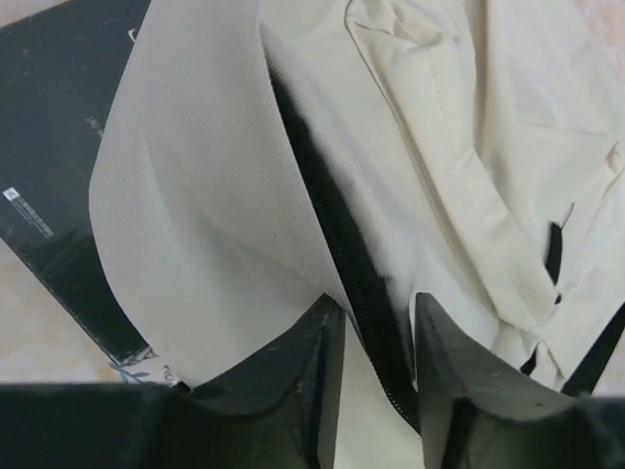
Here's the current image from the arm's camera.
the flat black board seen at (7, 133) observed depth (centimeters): 22.2
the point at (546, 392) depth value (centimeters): 6.9
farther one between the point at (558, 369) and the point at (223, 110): point at (558, 369)
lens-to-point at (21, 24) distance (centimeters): 23.3
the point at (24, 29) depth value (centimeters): 23.3
